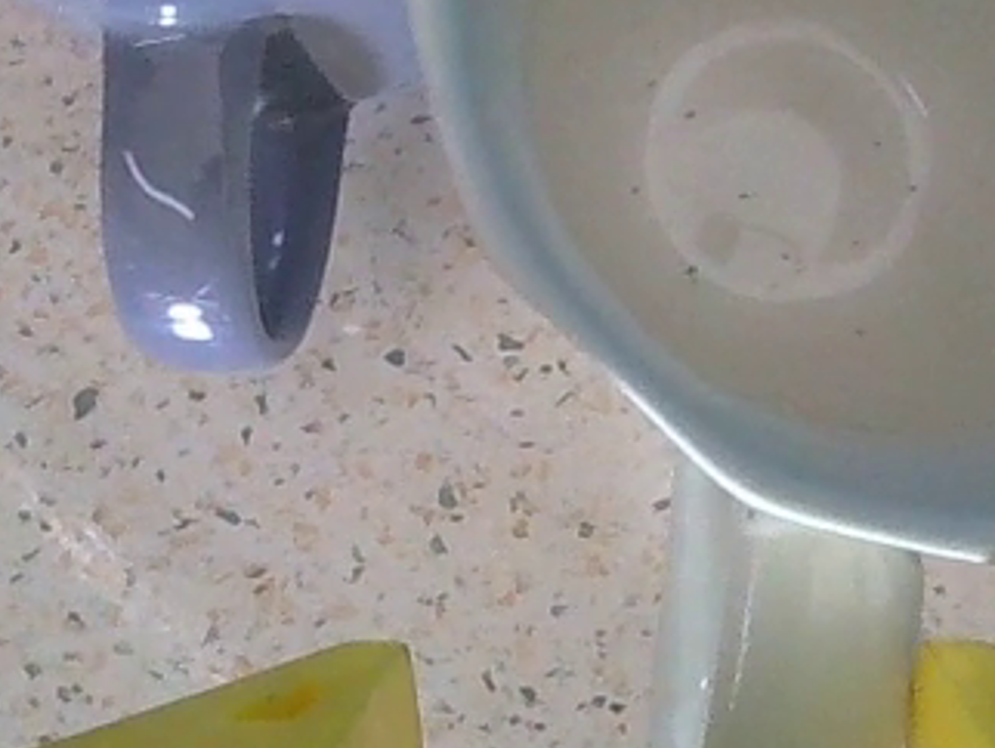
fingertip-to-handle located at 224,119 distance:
0.07m
